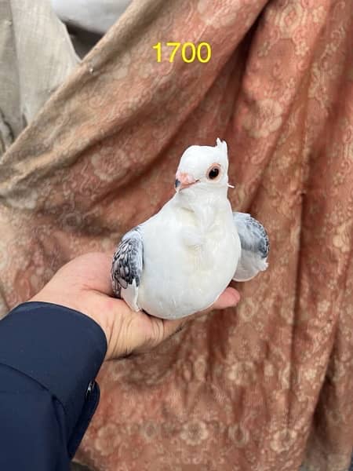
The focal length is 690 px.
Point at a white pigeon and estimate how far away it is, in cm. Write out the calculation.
Location: (190, 242)
Edge pixels: (146, 312), (226, 144)
Size in pixels = √((226 − 146)² + (312 − 144)²) = 186 px
Physical size ≈ 15.0 cm
Distance from the camera = focal length × physical size ÷ size in pixels = 690 × 15.0 ÷ 186 = 55.6 cm
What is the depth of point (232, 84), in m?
0.70
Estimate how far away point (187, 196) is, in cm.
53.4
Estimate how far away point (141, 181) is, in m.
0.74
